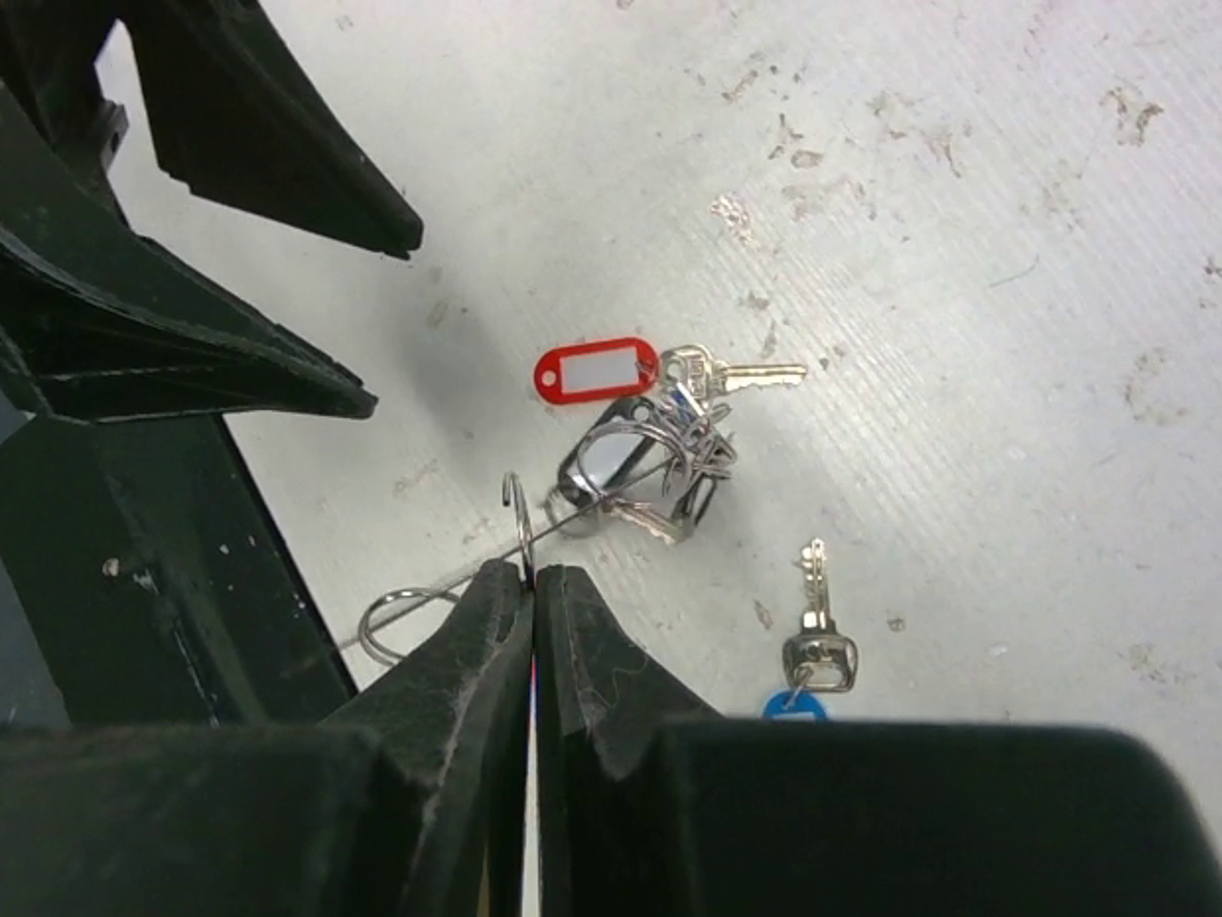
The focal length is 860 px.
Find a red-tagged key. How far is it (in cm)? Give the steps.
Location: (594, 369)
Edges: (533, 380), (658, 362)
Apparent span = √((658 − 533)² + (380 − 362)²) = 126 px
True span ≈ 4.9 cm
Depth = focal length × true span / apparent span = 860 × 4.9 / 126 = 33.4 cm
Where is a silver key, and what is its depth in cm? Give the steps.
Location: (818, 651)
Edges: (820, 541), (820, 691)
Apparent span = 691 − 541 = 150 px
True span ≈ 5.2 cm
Depth = focal length × true span / apparent span = 860 × 5.2 / 150 = 29.8 cm
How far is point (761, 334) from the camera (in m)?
0.313
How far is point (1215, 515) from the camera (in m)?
0.268
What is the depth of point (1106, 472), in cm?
27.8
